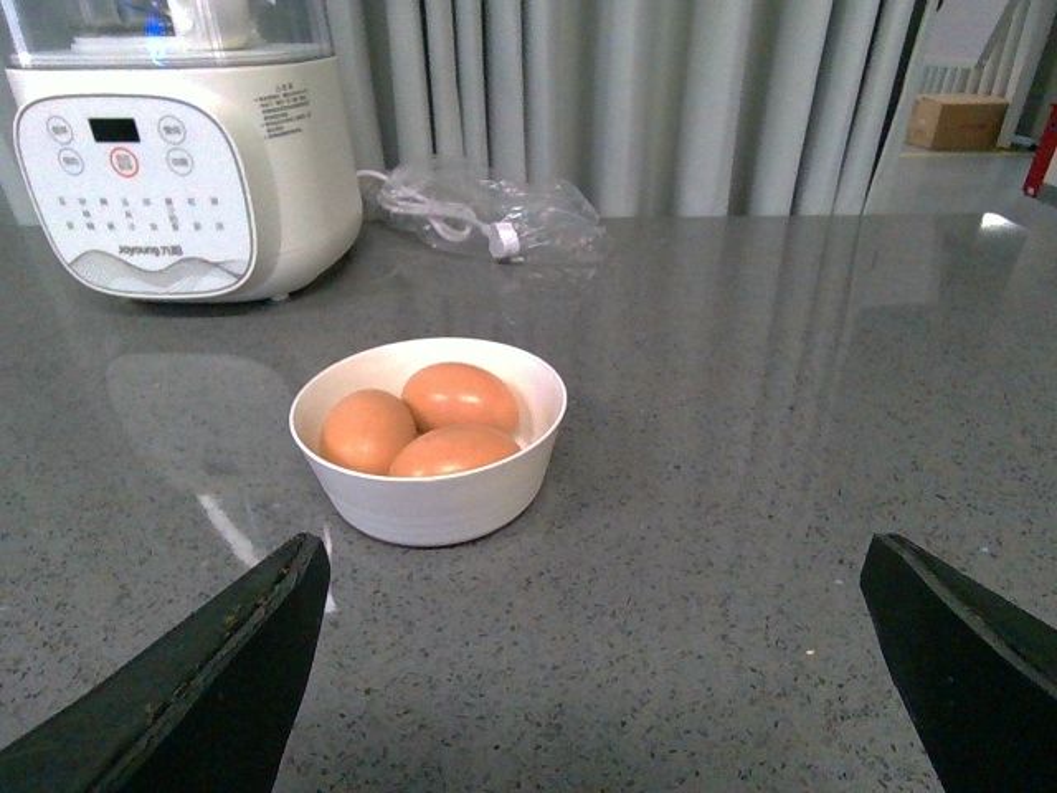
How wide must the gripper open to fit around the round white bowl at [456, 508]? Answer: 103 mm
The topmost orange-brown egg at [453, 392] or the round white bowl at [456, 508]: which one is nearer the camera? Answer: the round white bowl
